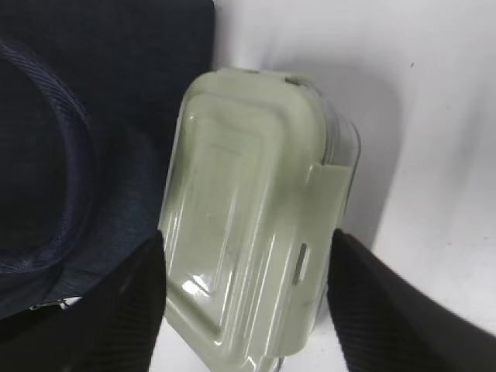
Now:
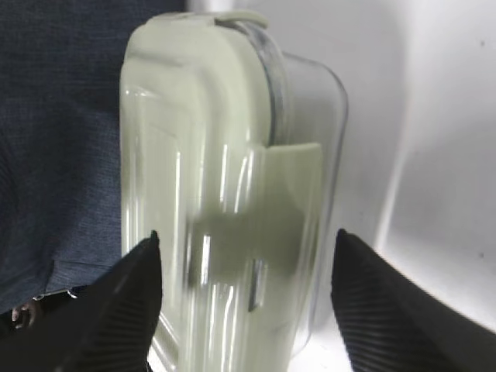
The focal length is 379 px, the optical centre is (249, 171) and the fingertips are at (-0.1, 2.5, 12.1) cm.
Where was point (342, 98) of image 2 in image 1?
[358, 140]
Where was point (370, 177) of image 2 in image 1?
[370, 197]
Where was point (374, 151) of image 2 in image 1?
[374, 179]
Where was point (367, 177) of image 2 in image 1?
[367, 197]
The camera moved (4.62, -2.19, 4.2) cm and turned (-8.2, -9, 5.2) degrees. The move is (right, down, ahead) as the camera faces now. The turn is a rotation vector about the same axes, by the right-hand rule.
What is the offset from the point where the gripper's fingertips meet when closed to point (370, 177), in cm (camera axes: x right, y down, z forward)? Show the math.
In image 1: (370, 197)
Lens distortion: small
Without the rotation = (370, 197) rotated by (8.2, 9, -5.2) degrees = (440, 128)
Disparity in x = 440 - 370 = 70 px
Pixels from centre = 440 - 249 = 191 px
Depth = (focal length * move right - pixels from centre * move ahead) / disparity = (379 * 4.62 - 191 * 4.2) / 70 = (1750.98 - 802.2) / 70 = 948.78 / 70 = 13.6 cm
Right of the camera = (x - centre x) * depth / focal length = (370 - 249) * 13.6 / 379 = 4.3 cm
Down from the camera = (y - centre y) * depth / focal length = (177 - 171) * 13.6 / 379 = 0.2 cm
From the fingertips = (right, down, depth) - fingertips = (4.3, 0.2, 13.6) - (-0.1, 2.5, 12.1) = (4.4, -2.3, 1.5) cm
Between the fingers? no
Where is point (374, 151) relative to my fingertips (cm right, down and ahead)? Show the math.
In image 1: (374, 179)
Lens distortion: small
Without the rotation = (374, 179) rotated by (8.2, 9, -5.2) degrees = (444, 108)
Disparity in x = 444 - 374 = 70 px
Pixels from centre = 444 - 249 = 195 px
Depth = (focal length * move right - pixels from centre * move ahead) / disparity = (379 * 4.62 - 195 * 4.2) / 70 = (1750.98 - 819) / 70 = 931.98 / 70 = 13.3 cm
Right of the camera = (x - centre x) * depth / focal length = (374 - 249) * 13.3 / 379 = 4.4 cm
Down from the camera = (y - centre y) * depth / focal length = (151 - 171) * 13.3 / 379 = -0.7 cm
From the fingertips = (right, down, depth) - fingertips = (4.4, -0.7, 13.3) - (-0.1, 2.5, 12.1) = (4.5, -3.2, 1.2) cm
Between the fingers? no
